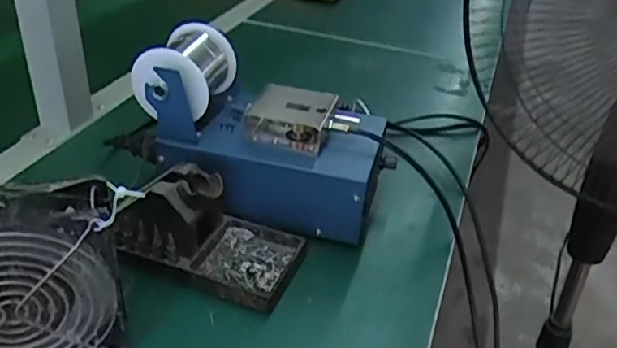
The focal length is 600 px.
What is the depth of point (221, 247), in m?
0.430
